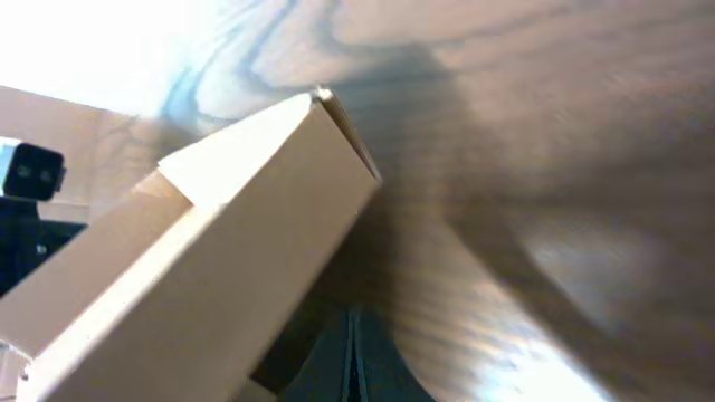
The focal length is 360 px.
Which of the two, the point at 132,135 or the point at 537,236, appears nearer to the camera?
the point at 537,236

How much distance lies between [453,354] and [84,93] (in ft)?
2.938

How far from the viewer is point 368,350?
0.071 meters

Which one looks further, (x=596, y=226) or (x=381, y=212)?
(x=381, y=212)

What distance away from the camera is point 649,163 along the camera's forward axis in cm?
8.9

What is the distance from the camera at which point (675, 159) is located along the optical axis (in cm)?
8.5

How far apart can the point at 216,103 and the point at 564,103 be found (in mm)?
270

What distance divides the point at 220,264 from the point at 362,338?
0.042 metres

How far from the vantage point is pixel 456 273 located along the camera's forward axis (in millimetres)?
125

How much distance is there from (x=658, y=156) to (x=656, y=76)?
20 mm

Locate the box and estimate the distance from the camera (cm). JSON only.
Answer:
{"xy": [212, 246], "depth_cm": 9.1}

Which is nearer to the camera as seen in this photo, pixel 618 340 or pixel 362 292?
pixel 618 340

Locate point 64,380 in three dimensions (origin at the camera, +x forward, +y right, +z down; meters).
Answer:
(0.070, -0.057, 0.035)

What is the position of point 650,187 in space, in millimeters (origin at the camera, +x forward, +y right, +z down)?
(88, 73, -3)

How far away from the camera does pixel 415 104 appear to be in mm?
145

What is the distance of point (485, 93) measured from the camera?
0.123 metres

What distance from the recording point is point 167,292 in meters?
0.083

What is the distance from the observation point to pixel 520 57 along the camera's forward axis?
116mm
